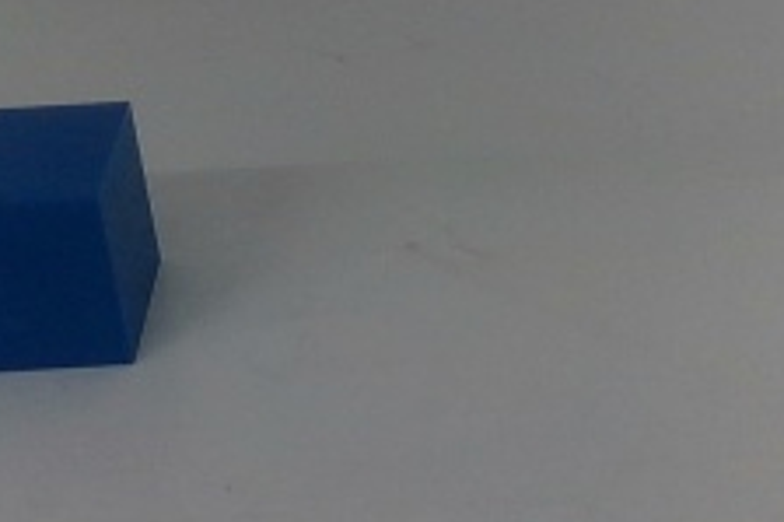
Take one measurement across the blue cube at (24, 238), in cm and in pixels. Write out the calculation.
Physical span: about 6.7 cm
Edges: (17, 111), (32, 369)
Apparent span = sqrt((32 - 17)^2 + (369 - 111)^2) = 258 px
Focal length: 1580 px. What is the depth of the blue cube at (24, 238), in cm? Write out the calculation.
Depth = focal length * physical span / apparent span = 1580 * 6.7 / 258 = 41.0 cm
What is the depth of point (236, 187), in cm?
48.2
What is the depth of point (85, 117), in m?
0.410
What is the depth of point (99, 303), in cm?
39.5
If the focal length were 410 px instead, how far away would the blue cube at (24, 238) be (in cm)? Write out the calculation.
Depth = focal length * physical span / apparent span = 410 * 6.7 / 258 = 10.6 cm
